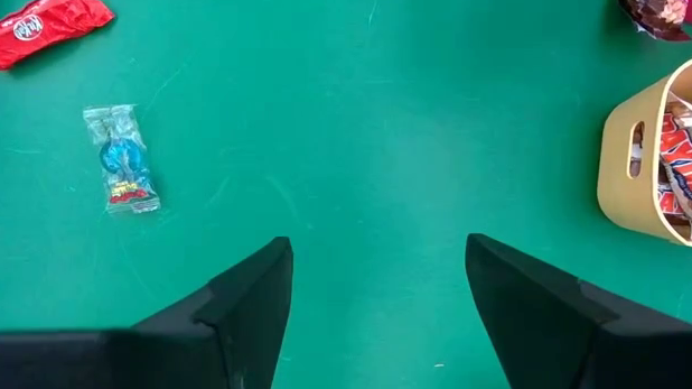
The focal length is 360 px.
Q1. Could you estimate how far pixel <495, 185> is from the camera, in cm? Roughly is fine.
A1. Its depth is about 25 centimeters.

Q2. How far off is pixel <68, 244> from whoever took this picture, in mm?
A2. It's 245 millimeters away.

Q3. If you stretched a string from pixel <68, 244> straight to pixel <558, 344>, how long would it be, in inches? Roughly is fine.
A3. approx 11 inches

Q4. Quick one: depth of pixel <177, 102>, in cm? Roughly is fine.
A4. 25 centimeters.

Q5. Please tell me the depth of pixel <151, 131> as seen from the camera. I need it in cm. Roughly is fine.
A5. Maybe 25 centimeters.

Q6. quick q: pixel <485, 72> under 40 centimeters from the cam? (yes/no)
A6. Yes

